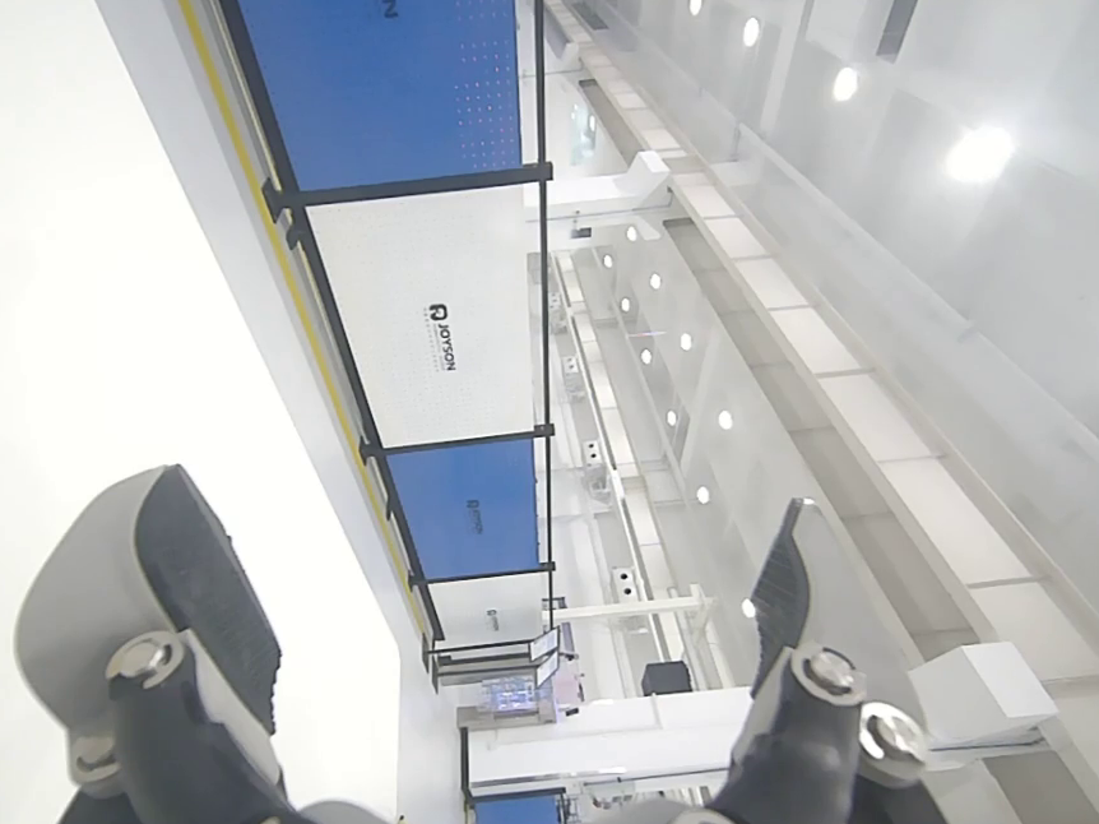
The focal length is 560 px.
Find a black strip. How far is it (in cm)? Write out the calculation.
Pixel: (524, 174)
Edges: (282, 201), (552, 170)
Apparent span = √((552 - 282)² + (201 - 170)²) = 272 px
Real span ≈ 89.2 cm
Distance = focal length · real span / apparent span = 560 · 89.2 / 272 = 183.6 cm
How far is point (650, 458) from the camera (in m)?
5.812
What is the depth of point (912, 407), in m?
3.825
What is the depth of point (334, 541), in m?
0.688
